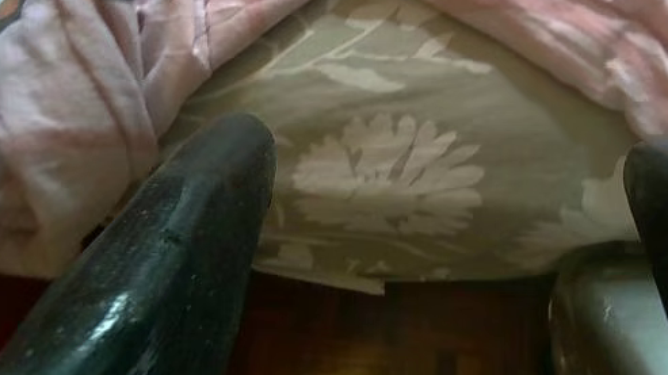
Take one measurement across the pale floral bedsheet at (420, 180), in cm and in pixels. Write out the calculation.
Actual span ≈ 22.0 cm
Edges: (226, 66), (555, 260)
Span in pixels = √((555 - 226)² + (260 - 66)²) = 382 px
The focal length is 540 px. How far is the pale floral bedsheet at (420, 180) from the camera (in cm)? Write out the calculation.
Depth = focal length · actual span / span in pixels = 540 · 22.0 / 382 = 31.1 cm
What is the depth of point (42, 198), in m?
0.250
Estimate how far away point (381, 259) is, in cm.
41.5
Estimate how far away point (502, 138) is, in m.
0.284
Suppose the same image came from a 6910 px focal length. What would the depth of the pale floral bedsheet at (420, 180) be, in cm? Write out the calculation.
Depth = focal length · actual span / span in pixels = 6910 · 22.0 / 382 = 398.0 cm
